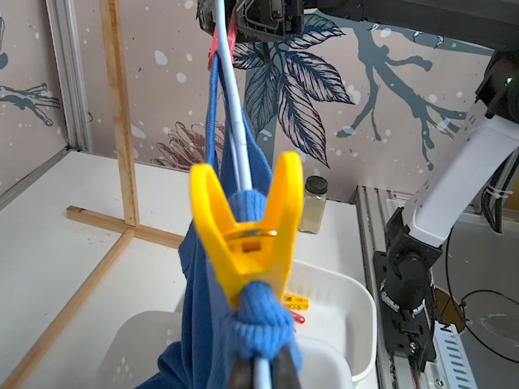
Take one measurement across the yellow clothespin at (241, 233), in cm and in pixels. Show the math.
Real span ~ 2.4 cm
Opposite edges: (201, 239), (297, 225)
Span in pixels = sqrt((297 - 201)**2 + (239 - 225)**2) = 97 px
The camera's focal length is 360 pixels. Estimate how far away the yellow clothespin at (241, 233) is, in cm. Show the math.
Depth = focal length * real span / span in pixels = 360 * 2.4 / 97 = 8.9 cm
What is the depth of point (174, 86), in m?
0.861
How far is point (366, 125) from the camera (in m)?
0.827
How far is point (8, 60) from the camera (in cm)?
75.4
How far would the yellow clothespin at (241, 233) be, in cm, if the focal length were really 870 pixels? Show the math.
Depth = focal length * real span / span in pixels = 870 * 2.4 / 97 = 21.5 cm
